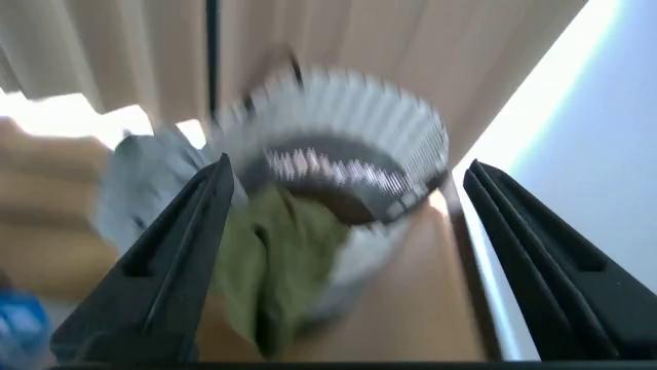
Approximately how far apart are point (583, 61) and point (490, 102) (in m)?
0.24

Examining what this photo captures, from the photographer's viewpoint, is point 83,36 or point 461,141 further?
point 461,141

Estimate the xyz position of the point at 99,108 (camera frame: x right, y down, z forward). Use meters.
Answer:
(-0.664, -0.230, 0.955)

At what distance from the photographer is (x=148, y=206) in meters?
0.35

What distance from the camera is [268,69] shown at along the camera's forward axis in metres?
0.90

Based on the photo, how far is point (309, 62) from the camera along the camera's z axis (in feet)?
2.90

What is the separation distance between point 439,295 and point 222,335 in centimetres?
54.1

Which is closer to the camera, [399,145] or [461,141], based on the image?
[399,145]

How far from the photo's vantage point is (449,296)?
87.2 cm

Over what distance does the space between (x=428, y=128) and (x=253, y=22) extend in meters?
0.50

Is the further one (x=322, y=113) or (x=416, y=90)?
(x=416, y=90)

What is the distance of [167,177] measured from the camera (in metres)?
0.35

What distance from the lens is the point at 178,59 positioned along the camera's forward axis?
86.7 centimetres

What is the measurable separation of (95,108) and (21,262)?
0.45 meters

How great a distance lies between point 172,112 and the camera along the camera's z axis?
0.99 m

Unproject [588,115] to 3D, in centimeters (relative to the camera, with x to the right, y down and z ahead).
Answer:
(54.6, -15.2, 69.5)

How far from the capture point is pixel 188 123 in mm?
1016

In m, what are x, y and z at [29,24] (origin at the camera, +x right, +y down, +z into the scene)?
(-0.700, -0.383, 0.769)

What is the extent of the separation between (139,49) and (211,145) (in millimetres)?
540

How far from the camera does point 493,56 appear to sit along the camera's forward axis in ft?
2.78

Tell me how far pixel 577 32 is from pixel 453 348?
771 millimetres
